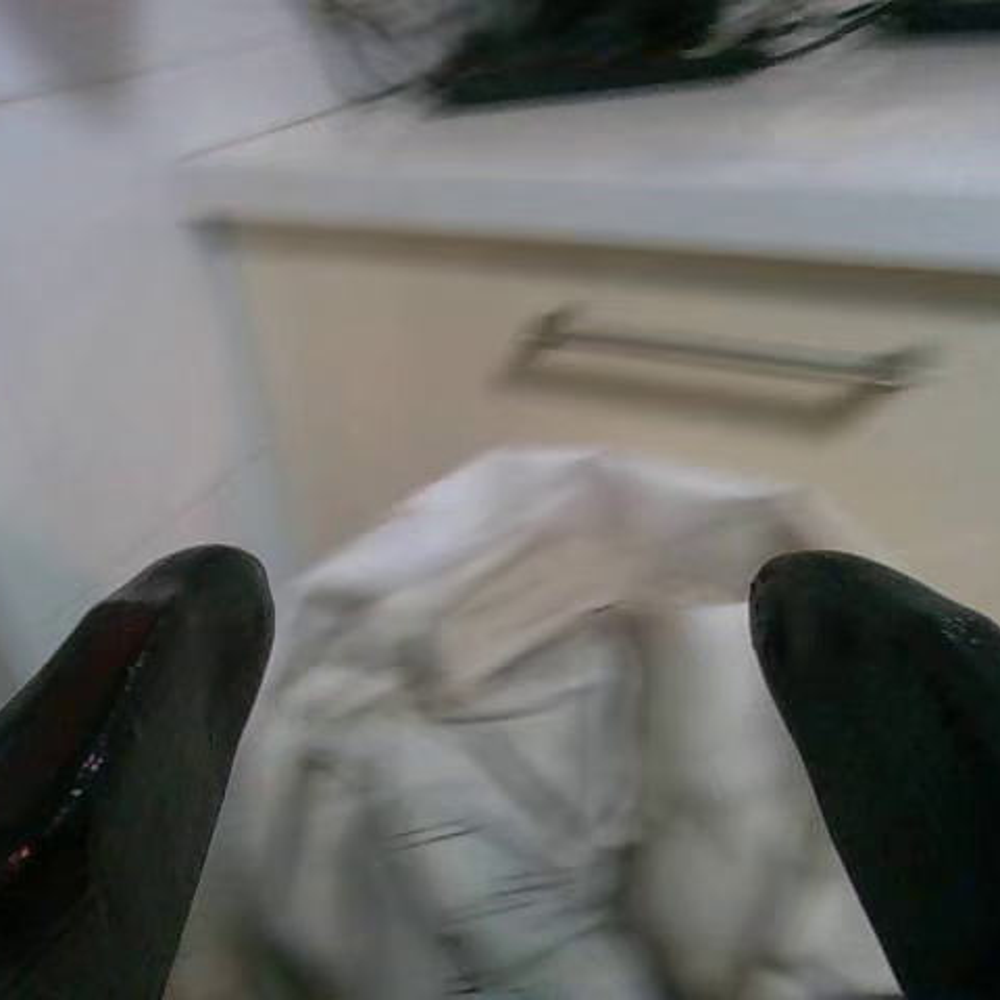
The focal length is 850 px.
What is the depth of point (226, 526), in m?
0.610
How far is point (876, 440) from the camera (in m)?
0.398
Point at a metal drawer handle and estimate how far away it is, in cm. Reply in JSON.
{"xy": [880, 369], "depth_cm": 37.6}
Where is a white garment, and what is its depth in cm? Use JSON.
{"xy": [438, 803], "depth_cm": 36.0}
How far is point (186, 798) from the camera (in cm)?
7.7
